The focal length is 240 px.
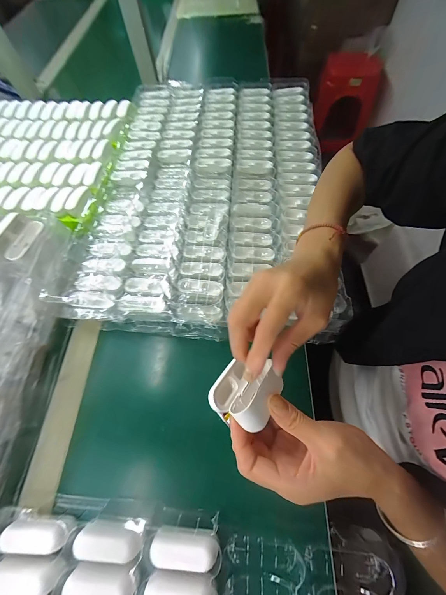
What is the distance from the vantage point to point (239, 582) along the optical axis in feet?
0.77

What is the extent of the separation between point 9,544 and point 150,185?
0.50m

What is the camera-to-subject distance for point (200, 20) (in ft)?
3.32

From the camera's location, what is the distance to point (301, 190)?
40.9cm

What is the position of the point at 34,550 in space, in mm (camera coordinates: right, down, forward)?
(-180, 242, 231)

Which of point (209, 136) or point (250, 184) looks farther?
point (209, 136)

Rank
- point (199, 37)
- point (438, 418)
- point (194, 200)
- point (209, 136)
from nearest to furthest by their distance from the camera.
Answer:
point (438, 418)
point (194, 200)
point (209, 136)
point (199, 37)

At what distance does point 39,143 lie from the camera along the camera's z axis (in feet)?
1.75

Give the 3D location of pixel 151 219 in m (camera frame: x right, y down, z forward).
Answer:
(-0.119, -0.131, 0.406)

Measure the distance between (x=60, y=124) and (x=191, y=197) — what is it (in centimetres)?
40.8

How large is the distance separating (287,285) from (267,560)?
0.902ft

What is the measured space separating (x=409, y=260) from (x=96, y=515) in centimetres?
125.6

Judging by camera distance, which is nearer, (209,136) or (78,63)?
(209,136)

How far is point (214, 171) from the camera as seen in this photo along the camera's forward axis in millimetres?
448

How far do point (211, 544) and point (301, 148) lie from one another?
59.8 cm

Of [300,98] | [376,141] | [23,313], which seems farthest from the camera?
[300,98]

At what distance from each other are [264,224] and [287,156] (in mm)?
170

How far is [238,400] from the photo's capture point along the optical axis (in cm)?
21.2

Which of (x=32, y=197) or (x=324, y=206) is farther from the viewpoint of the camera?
(x=32, y=197)

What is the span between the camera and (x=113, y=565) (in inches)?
8.89

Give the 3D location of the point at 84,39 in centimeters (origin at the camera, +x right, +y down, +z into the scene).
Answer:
(-68.9, -128.7, 120.3)

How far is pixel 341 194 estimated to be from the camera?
0.969 feet

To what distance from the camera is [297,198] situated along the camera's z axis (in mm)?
402
